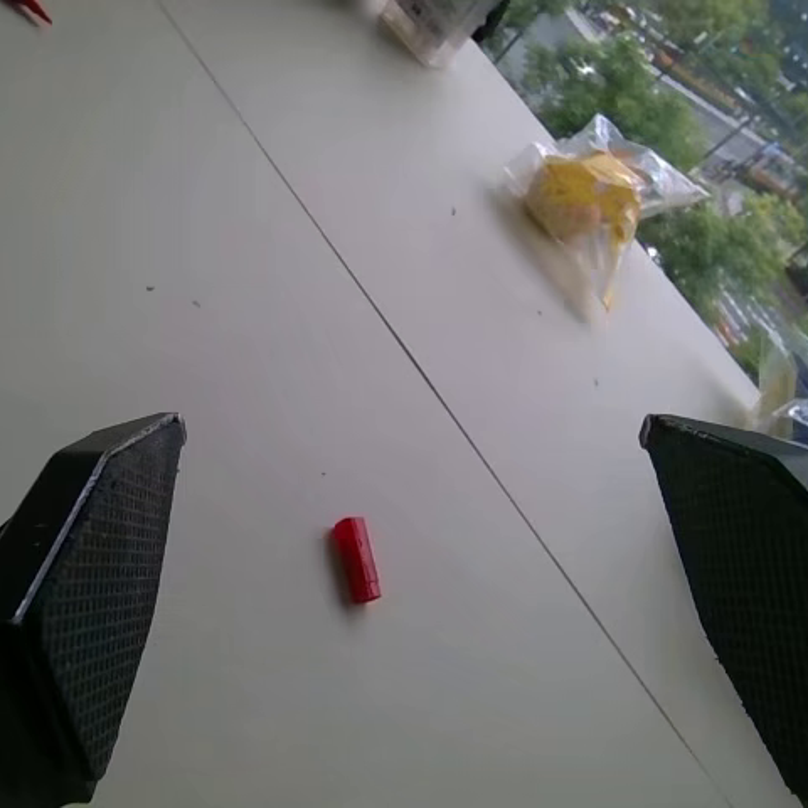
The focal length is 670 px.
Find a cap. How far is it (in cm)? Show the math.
Position in the image: (357, 561)
Opposite edges: (345, 517), (366, 602)
Size in the image = sqrt((366 - 345)**2 + (602 - 517)**2) = 88 px
Actual size ~ 2.8 cm
Distance from the camera = focal length * actual size / size in the image = 670 * 2.8 / 88 = 21.3 cm
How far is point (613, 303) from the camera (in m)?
0.490
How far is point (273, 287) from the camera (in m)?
0.284
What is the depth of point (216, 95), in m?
0.343
